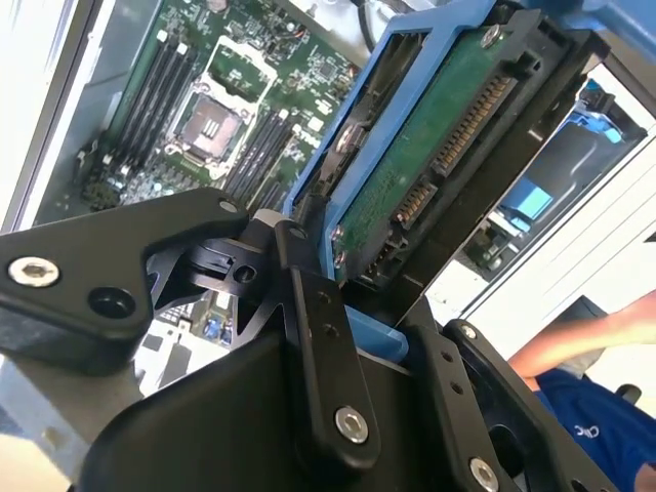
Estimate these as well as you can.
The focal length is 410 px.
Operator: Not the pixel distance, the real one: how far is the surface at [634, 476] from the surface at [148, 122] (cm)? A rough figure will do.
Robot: 112 cm
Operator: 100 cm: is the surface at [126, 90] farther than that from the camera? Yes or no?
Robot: no
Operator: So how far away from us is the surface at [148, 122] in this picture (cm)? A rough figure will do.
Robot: 44 cm
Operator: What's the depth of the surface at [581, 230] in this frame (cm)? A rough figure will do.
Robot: 59 cm
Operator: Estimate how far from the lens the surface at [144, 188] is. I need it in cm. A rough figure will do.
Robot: 48 cm
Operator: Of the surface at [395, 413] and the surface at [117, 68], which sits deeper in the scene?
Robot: the surface at [117, 68]
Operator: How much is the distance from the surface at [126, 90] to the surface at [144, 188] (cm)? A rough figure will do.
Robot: 11 cm
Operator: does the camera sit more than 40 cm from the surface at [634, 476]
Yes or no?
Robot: yes
